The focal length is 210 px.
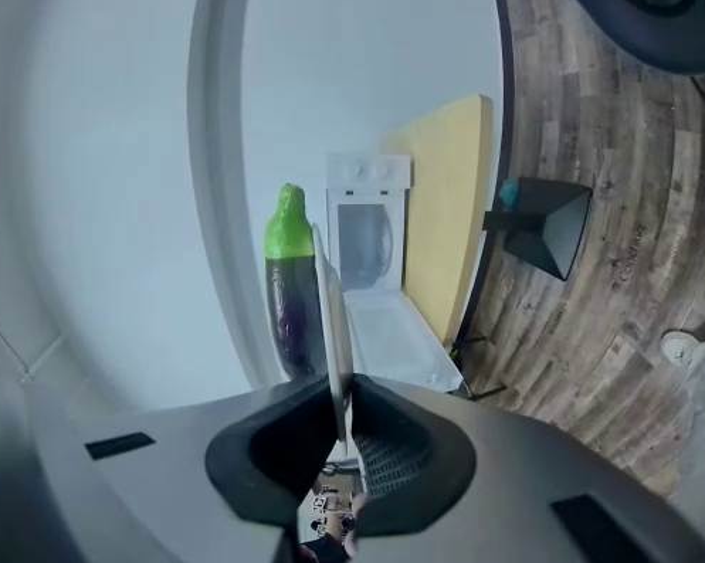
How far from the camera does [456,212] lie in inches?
17.00

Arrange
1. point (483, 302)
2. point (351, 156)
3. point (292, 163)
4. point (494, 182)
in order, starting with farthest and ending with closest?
point (483, 302) → point (494, 182) → point (292, 163) → point (351, 156)

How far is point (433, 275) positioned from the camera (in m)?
0.55

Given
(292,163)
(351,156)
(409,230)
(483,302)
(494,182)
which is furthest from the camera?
(483,302)

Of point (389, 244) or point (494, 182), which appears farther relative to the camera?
point (494, 182)

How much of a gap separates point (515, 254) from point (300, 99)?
1.26 meters

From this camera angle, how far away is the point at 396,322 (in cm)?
58.4

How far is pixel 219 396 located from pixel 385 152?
1.66 metres

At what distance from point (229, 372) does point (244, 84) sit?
1423 millimetres

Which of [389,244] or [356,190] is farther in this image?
[389,244]

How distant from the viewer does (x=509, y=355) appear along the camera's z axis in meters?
1.07

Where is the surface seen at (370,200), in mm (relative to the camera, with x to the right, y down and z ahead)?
(55, -237, 602)

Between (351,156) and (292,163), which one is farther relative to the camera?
(292,163)

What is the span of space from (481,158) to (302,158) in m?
0.70

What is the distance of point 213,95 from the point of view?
1.942 ft

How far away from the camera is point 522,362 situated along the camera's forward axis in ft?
3.22

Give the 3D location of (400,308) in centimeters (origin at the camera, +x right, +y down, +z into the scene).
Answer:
(14.5, 8.2, 63.8)

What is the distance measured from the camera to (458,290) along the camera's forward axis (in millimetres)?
456

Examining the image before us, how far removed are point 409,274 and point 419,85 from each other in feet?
2.72

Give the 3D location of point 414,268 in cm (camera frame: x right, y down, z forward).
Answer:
(19.2, -3.8, 64.5)

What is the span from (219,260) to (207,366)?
2.092ft

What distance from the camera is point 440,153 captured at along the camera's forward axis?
0.45 metres

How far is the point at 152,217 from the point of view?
640 millimetres
